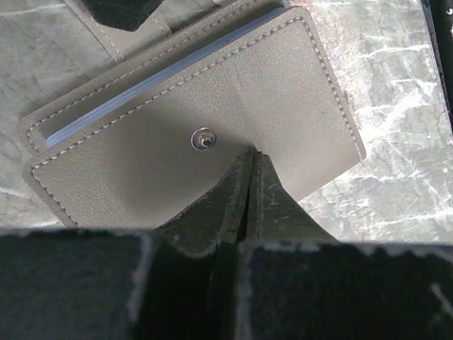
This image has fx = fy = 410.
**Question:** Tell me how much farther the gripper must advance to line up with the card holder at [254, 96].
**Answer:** Still 0.8in.

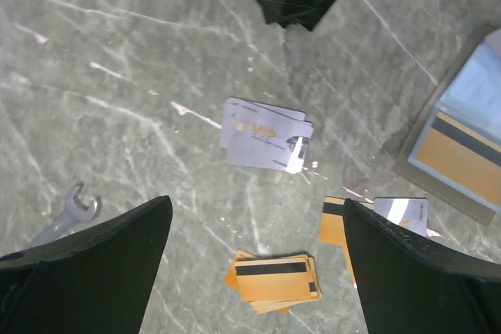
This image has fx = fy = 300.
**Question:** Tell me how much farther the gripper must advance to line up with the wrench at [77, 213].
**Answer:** Still 4.7in.

